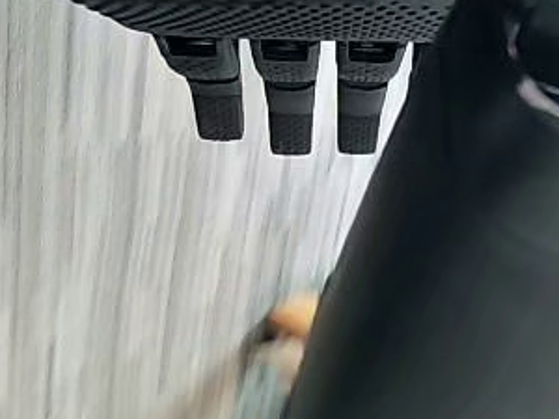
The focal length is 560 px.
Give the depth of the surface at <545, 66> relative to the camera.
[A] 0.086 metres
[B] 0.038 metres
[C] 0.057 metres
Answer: C
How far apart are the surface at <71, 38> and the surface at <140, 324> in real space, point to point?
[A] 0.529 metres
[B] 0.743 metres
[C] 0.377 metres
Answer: A
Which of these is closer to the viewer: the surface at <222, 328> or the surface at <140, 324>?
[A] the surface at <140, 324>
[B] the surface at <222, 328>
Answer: A
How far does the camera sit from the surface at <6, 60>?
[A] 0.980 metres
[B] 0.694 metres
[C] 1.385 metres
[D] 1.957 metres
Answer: B
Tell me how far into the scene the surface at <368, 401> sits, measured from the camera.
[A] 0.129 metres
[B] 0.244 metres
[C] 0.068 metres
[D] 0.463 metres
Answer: C
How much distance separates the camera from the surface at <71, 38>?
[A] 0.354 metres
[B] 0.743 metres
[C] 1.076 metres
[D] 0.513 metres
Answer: B
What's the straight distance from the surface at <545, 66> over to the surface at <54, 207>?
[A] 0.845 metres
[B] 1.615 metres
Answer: A
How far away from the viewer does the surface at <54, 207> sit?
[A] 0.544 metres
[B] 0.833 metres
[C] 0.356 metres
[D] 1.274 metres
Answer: B
